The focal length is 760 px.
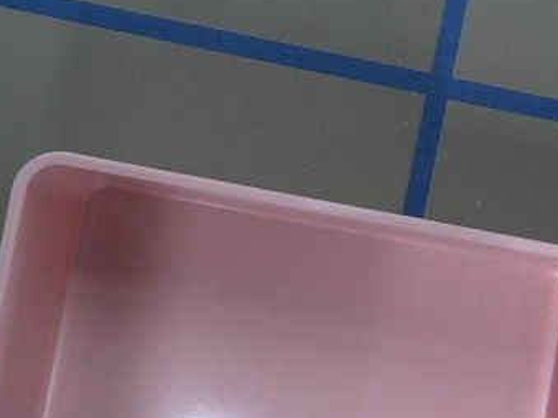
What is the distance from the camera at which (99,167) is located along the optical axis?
0.239 m

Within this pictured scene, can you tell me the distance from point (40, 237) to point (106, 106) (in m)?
0.090

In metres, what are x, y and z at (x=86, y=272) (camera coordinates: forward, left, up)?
(0.337, 0.086, -0.029)

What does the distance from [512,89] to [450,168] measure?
46mm

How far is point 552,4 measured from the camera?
35.8 cm

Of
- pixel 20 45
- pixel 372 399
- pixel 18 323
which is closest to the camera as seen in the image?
pixel 18 323

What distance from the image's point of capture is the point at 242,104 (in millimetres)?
344

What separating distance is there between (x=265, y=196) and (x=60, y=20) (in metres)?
0.151

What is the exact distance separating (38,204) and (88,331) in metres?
0.102

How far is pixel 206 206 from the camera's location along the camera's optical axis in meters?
0.341

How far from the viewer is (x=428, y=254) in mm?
354

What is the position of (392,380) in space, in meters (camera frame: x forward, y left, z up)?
(0.355, -0.050, -0.076)

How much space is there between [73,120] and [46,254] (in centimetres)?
7.5

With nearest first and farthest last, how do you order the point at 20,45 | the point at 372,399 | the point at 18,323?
the point at 18,323 < the point at 20,45 < the point at 372,399

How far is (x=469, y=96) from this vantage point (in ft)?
1.168

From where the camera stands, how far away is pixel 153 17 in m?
0.337

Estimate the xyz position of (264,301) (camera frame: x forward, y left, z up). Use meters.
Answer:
(0.347, 0.007, -0.041)

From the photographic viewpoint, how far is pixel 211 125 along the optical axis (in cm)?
34.3

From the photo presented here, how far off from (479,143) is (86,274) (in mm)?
188

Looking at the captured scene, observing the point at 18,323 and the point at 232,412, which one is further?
the point at 232,412

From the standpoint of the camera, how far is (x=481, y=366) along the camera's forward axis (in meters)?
0.359

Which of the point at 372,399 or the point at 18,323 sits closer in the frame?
the point at 18,323
